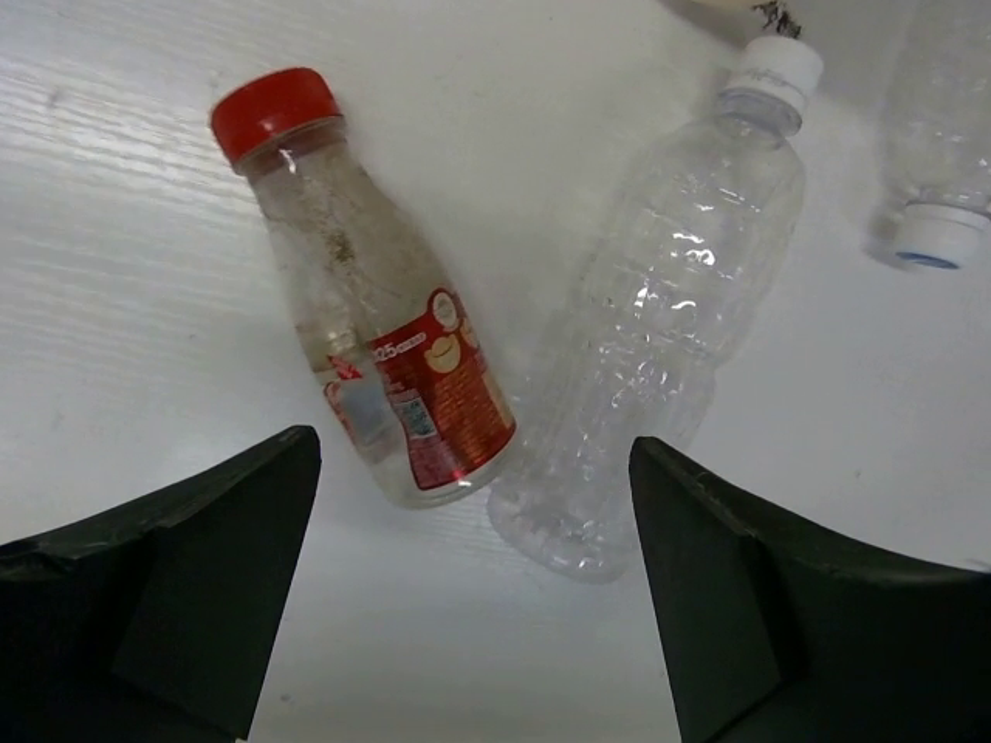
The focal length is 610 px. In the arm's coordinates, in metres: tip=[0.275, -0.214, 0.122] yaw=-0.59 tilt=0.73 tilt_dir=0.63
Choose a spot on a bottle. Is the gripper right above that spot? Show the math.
Bottle: at (683, 267)
Going straight down, the gripper lands at: (431, 397)
Error right in the picture: about 0.124 m
Error up in the picture: about 0.040 m
Picture right, in the arm's axes = (cos(yaw), sin(yaw)) = (cos(-0.59), sin(-0.59)) = (0.831, -0.556)
Picture up, in the arm's axes = (-sin(yaw), cos(yaw)) = (0.556, 0.831)
Move = error right * picture right + error up * picture up = 0.124 * (0.831, -0.556) + 0.040 * (0.556, 0.831) = (0.125, -0.036) m
Target = tip + move = (0.275, -0.214) + (0.125, -0.036) = (0.400, -0.250) m
Length of the move = sqrt(0.125^2 + (-0.036)^2) = 0.130 m
Lined up (within 0.02 m)? 0.130 >= 0.02, so no
